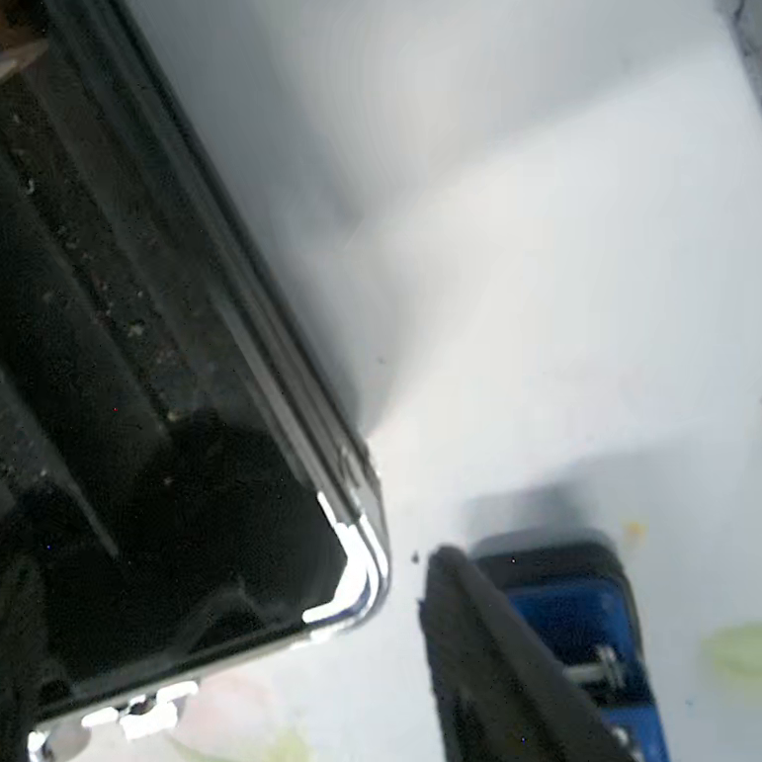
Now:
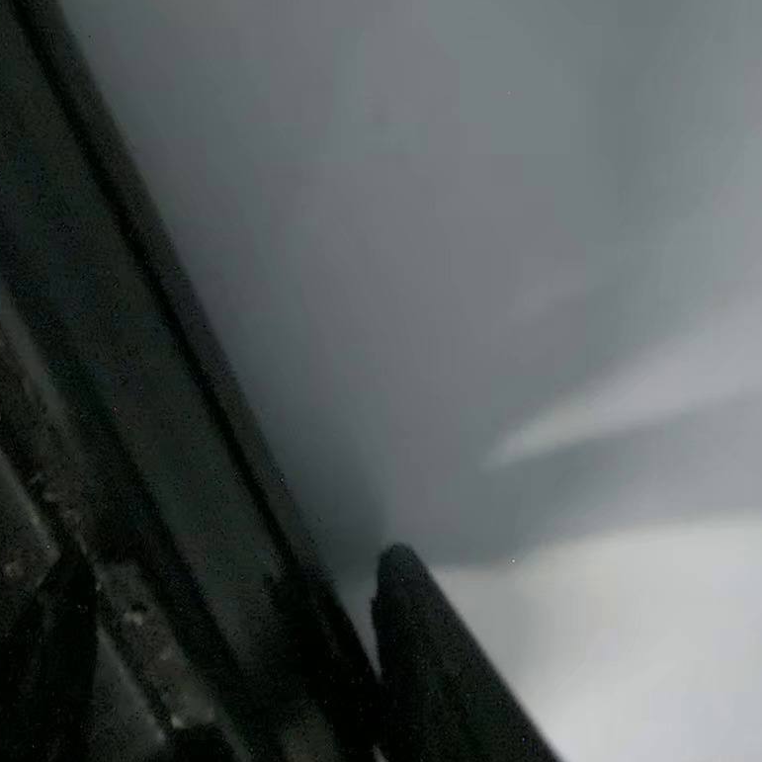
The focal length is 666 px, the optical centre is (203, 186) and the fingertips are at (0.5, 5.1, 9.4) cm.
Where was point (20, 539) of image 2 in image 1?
[52, 275]
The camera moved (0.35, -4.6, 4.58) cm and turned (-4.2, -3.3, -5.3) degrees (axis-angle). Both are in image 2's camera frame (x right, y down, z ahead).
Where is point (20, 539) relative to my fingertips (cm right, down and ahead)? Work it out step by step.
Same point in image 1: (52, 275)
Lens distortion: small
Corrected for the turn = (52, 275) rotated by (4.2, 3.3, 5.3) degrees = (87, 213)
Shift in y = 213 − 539 = -326 px
Pixels from centre = 213 − 186 = 27 px
Depth = (focal length × move down − pixels from centre × move ahead) ÷ shift = (666 × (-4.6) − 27 × 4.58) ÷ (-326) = (-3063.6 − 123.66) ÷ (-326) = -3187.26 ÷ (-326) = 9.8 cm
Right of the camera ≈ -2.7 cm
Down from the camera ≈ 4.8 cm
From the fingertips = (right, down, depth) − fingertips = (-2.7, 4.8, 9.8) − (0.5, 5.1, 9.4) = (-3.2, -0.3, 0.4) cm
Would closing now pinch that exact spot? maybe
